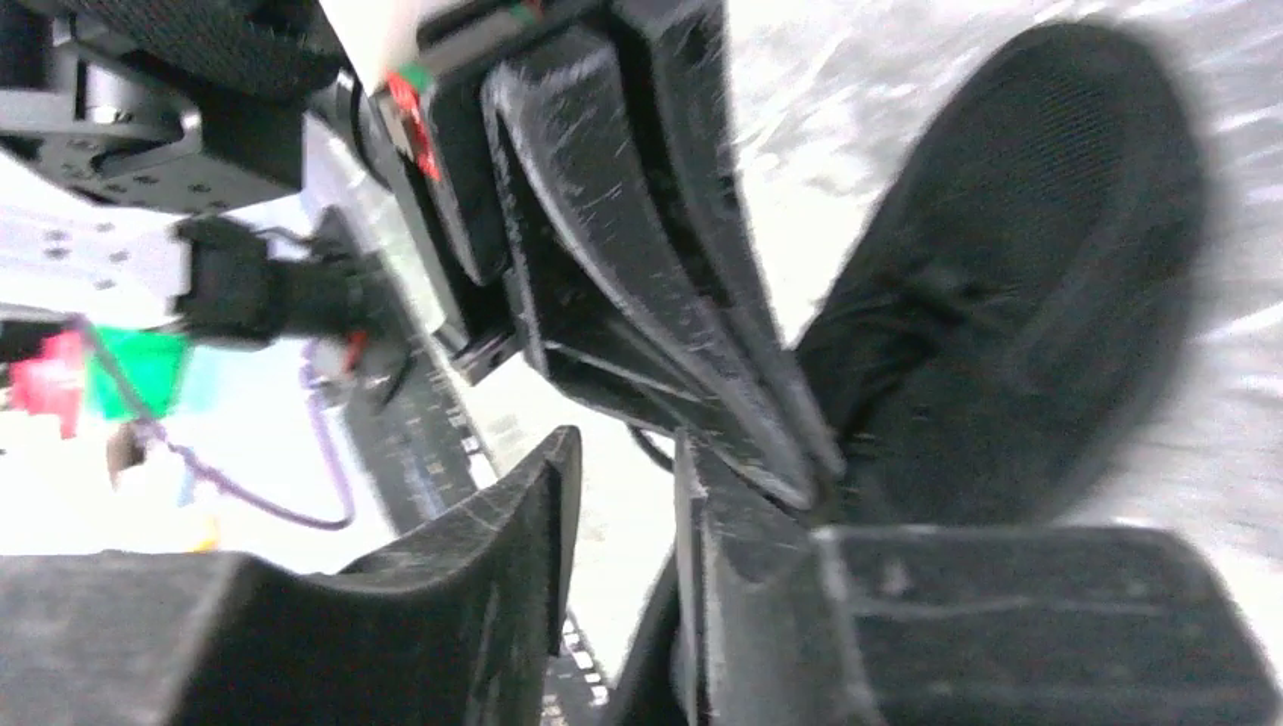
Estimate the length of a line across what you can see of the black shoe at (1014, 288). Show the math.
True size ≈ 9.6 cm
Endpoints: (879, 210), (1168, 379)
Size in pixels = sqrt((1168 - 879)^2 + (379 - 210)^2) = 335 px
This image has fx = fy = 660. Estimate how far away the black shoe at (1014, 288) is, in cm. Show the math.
Distance from the camera = focal length * true size / size in pixels = 660 * 9.6 / 335 = 18.9 cm
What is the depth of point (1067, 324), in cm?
17.7
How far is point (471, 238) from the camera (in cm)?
12.9
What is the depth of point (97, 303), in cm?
37.6
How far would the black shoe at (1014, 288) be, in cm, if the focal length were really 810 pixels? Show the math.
Distance from the camera = focal length * true size / size in pixels = 810 * 9.6 / 335 = 23.2 cm
